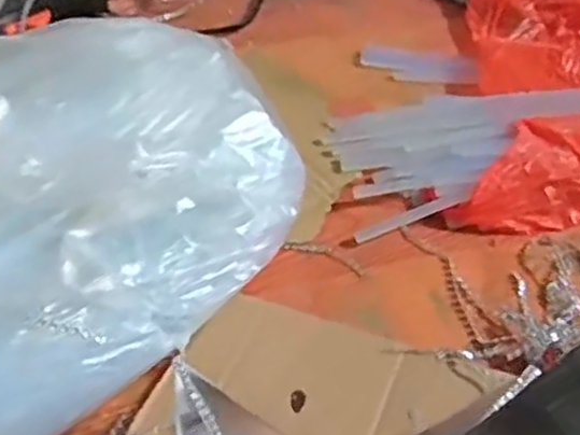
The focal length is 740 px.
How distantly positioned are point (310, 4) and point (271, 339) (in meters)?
0.386

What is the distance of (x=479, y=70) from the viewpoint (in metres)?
0.601

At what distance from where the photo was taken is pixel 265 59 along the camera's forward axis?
624 mm

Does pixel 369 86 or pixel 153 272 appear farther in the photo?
pixel 369 86

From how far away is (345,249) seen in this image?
485 mm

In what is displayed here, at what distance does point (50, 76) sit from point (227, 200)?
0.486ft

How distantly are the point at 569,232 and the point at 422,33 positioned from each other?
26.2cm

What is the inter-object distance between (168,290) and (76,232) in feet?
0.183

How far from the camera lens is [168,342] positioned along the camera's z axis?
40.6 cm

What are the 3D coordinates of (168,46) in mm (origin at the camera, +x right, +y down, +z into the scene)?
(-75, -108, 488)

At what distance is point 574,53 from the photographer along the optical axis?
1.930ft

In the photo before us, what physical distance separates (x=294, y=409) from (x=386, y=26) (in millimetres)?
404

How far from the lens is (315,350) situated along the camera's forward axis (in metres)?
0.420

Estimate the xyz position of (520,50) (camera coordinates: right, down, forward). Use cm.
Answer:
(18.7, -13.4, 58.9)

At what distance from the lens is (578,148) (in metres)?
0.497

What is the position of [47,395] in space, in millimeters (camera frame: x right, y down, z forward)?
(-119, 89, 377)

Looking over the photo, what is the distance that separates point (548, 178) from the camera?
0.479 m

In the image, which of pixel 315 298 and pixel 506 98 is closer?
pixel 315 298

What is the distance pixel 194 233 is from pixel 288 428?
0.116 m

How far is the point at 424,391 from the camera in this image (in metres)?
0.398

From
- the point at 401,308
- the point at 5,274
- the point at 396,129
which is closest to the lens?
the point at 5,274

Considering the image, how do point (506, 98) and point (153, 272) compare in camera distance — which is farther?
point (506, 98)

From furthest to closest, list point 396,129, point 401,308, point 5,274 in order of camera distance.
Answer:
point 396,129 → point 401,308 → point 5,274
